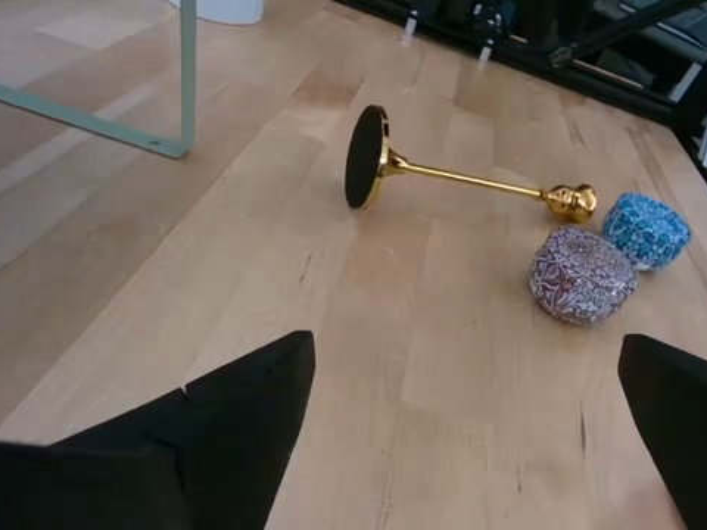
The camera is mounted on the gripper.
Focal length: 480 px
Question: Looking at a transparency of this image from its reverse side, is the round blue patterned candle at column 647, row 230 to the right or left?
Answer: Left

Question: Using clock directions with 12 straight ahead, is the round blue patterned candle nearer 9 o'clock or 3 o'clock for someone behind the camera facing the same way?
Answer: 3 o'clock

